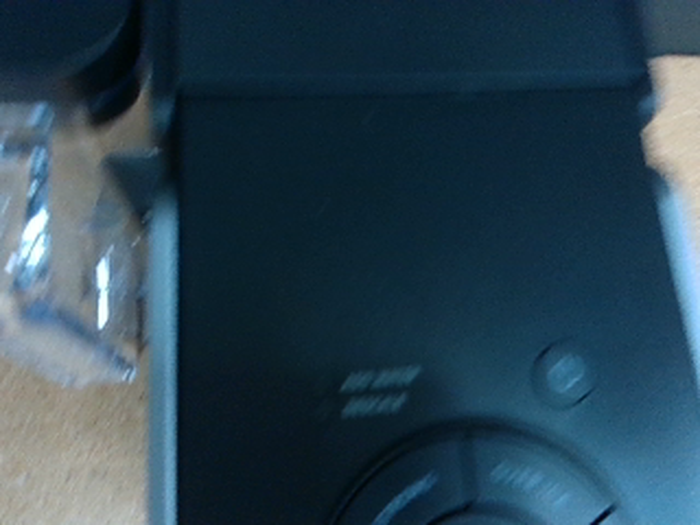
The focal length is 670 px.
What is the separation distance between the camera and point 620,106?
159mm

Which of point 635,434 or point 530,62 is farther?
point 530,62

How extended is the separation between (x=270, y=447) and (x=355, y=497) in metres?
0.019

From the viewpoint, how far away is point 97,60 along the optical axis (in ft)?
0.482

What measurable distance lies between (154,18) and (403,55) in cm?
5.6

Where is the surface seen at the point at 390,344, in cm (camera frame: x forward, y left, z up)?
(13.6, -0.6, -1.7)

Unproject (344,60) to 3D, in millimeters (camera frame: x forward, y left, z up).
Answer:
(152, 4, 46)

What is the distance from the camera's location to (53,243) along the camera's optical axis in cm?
17.1

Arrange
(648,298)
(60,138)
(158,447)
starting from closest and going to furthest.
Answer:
(158,447)
(648,298)
(60,138)

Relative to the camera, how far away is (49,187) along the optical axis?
170mm

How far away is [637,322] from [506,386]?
33 millimetres

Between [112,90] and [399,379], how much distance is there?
9.6 cm

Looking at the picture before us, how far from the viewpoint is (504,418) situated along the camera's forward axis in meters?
0.135

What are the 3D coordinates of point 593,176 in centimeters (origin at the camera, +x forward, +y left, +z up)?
(15.3, -5.3, 1.9)

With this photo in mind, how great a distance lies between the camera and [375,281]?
139 millimetres

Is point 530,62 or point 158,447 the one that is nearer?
point 158,447

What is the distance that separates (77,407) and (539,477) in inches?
13.81

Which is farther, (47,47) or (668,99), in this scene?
(668,99)

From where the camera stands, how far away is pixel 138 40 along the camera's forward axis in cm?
15.6

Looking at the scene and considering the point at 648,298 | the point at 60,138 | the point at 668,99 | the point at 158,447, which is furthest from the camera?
the point at 668,99

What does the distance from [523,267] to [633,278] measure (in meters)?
0.025

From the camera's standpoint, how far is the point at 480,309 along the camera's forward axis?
0.461 feet

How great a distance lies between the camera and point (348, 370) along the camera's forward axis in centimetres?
13.3
